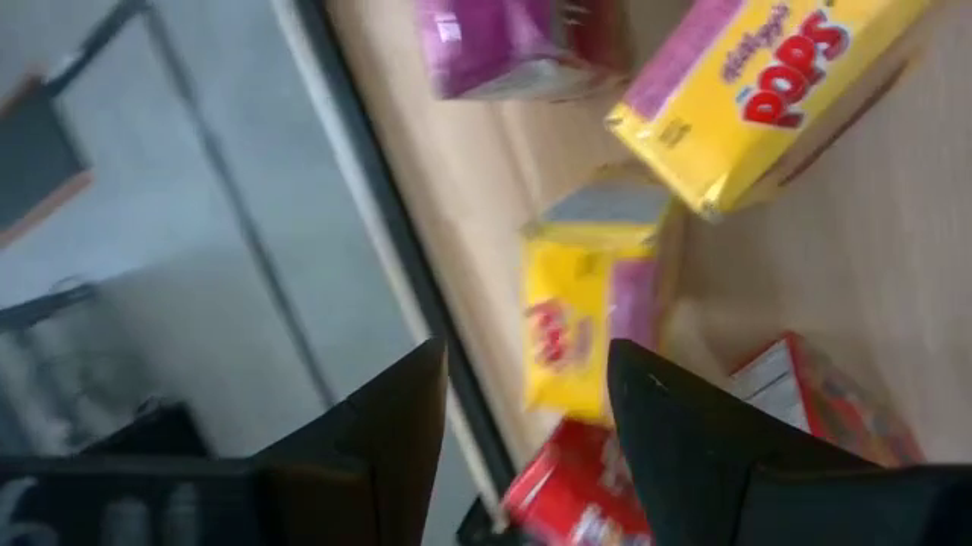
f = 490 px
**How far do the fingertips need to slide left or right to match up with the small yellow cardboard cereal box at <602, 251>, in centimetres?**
2.1 cm right

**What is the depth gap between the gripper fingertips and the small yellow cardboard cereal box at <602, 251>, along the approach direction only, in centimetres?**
3.5 cm

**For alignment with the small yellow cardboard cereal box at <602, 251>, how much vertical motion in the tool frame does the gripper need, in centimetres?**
1.6 cm up

